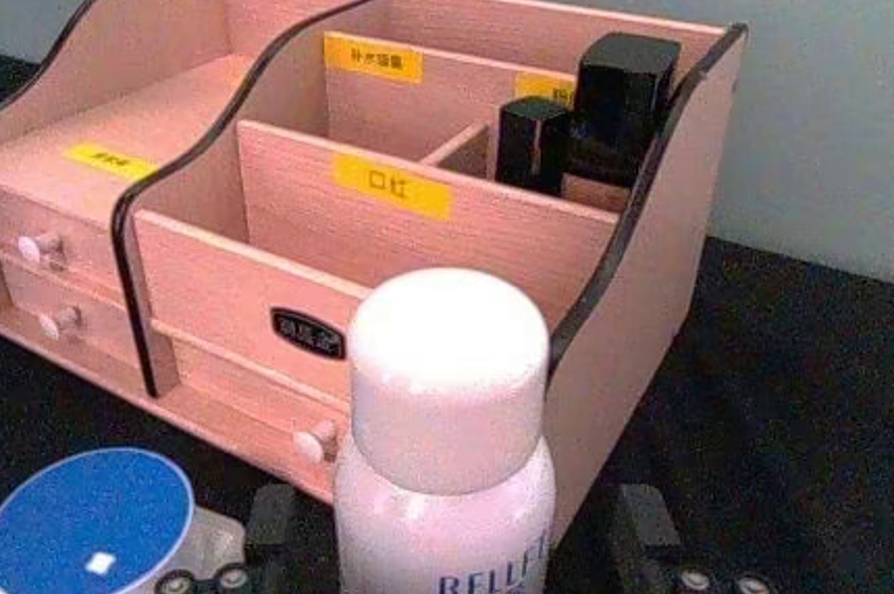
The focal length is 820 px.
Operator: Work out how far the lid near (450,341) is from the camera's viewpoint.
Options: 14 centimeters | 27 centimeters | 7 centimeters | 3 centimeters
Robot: 14 centimeters
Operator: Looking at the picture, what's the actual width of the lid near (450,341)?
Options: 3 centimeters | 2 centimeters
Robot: 3 centimeters
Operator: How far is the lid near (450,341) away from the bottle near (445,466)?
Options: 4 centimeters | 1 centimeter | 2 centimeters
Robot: 2 centimeters
